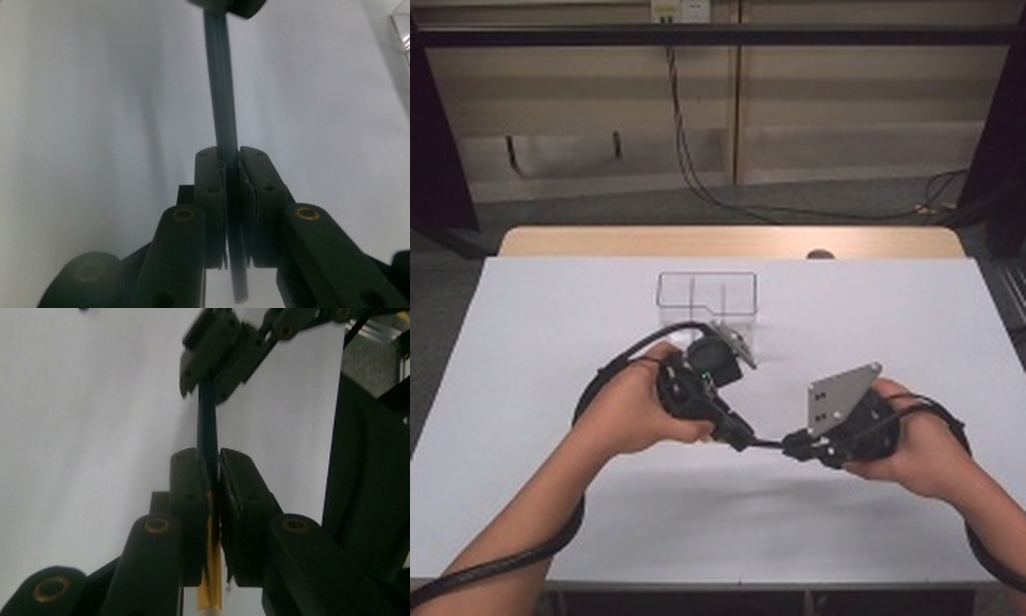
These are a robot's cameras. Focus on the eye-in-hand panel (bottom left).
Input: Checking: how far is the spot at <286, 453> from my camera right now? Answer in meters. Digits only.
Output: 0.24
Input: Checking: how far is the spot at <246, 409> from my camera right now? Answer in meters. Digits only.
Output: 0.23
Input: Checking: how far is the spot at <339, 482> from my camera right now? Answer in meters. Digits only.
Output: 0.38
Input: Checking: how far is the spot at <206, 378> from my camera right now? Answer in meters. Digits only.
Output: 0.15
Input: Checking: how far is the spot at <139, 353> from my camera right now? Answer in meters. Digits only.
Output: 0.21
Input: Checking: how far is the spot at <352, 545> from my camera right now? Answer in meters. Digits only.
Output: 0.38
